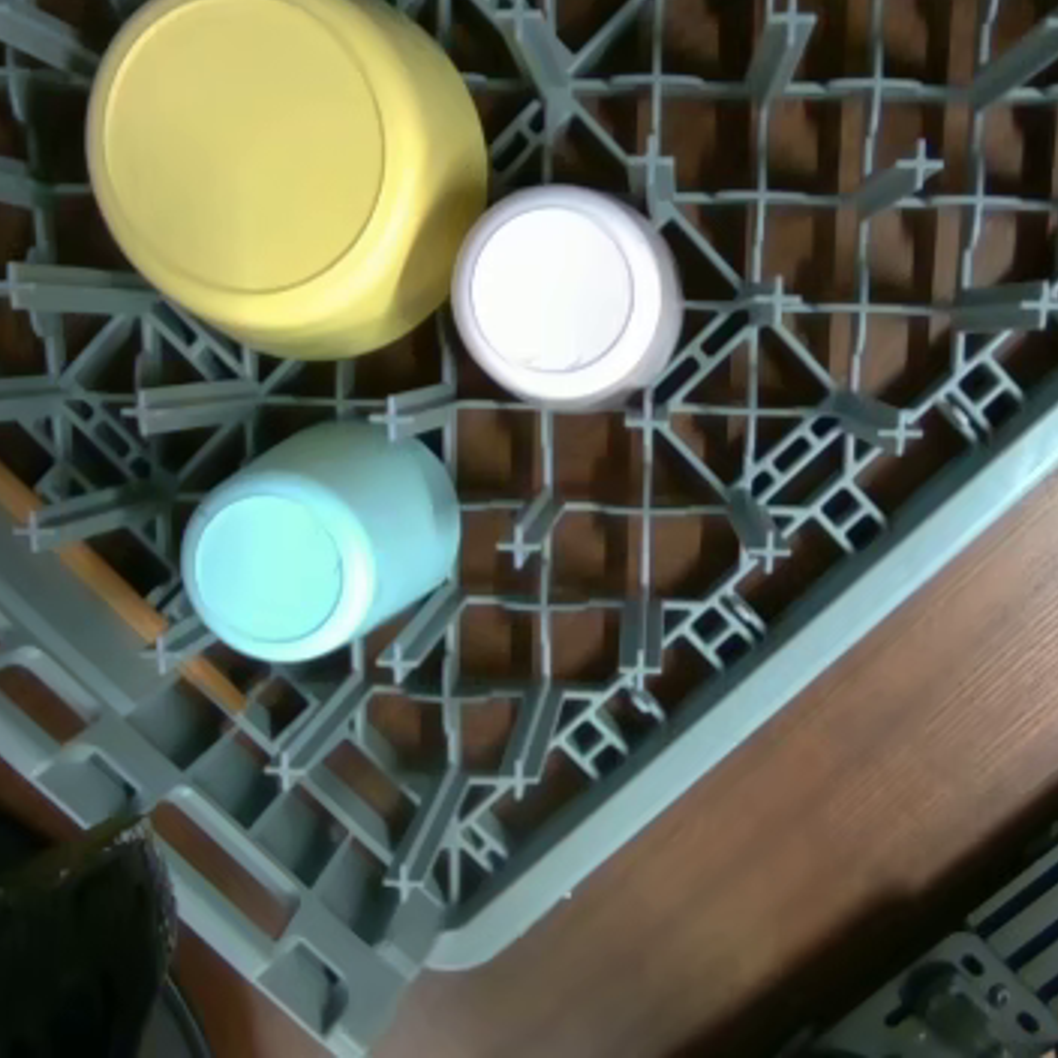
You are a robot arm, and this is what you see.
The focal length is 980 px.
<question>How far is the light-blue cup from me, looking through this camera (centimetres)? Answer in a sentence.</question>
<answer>Seen from the camera, the light-blue cup lies at a depth of 27.8 centimeters.</answer>
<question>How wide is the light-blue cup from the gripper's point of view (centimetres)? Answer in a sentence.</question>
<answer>The span of the light-blue cup from edge to edge is 6.0 centimeters.</answer>
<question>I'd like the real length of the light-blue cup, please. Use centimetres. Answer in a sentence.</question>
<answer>The object referred to as the light-blue cup is roughly 9.4 centimeters long.</answer>
